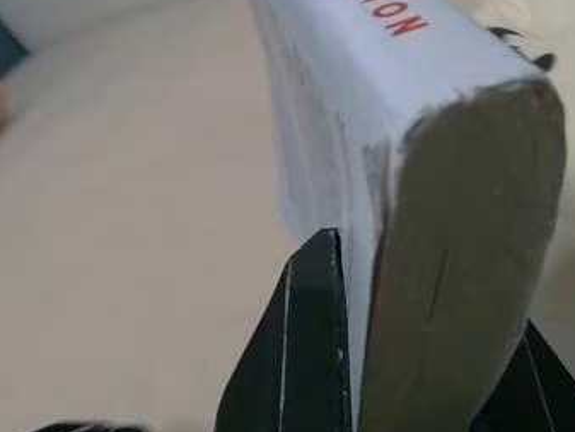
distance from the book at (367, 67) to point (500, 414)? 1.4 inches.
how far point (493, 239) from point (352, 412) 0.9 inches.
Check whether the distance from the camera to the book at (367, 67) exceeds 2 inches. Yes.
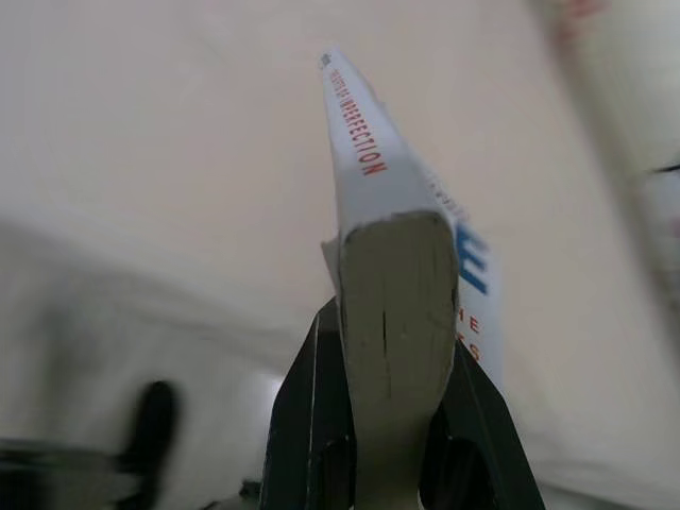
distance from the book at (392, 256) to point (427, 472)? 1.5 inches.
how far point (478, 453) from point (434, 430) 0.3 inches.
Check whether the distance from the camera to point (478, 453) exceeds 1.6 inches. Yes.
